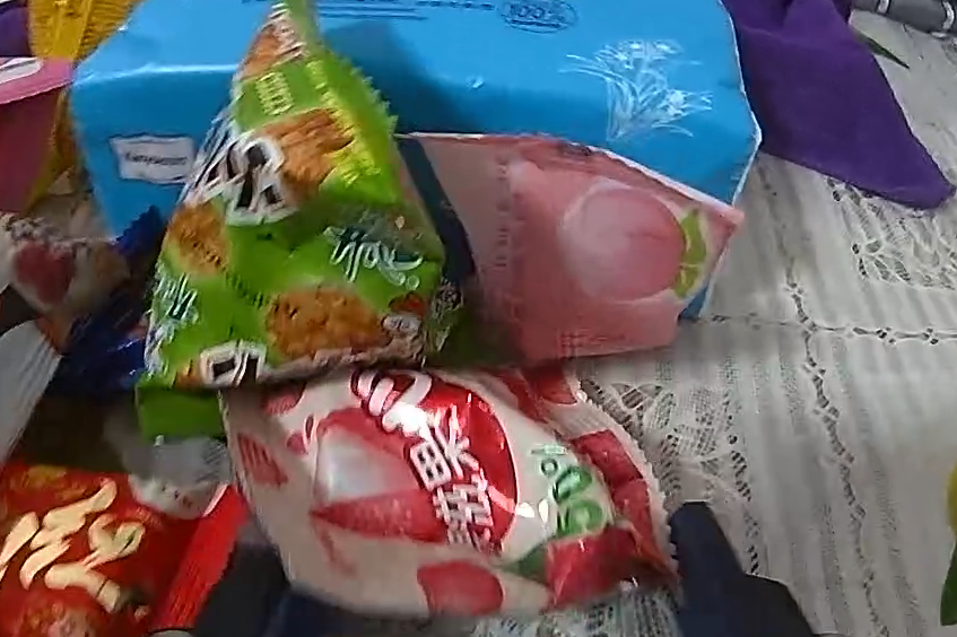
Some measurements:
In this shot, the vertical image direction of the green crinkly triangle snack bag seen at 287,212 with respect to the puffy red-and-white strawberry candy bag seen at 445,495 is up.
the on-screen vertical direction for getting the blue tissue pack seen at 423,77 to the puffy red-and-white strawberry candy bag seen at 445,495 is down
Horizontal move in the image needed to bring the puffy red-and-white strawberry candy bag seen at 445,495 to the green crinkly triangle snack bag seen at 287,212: left.
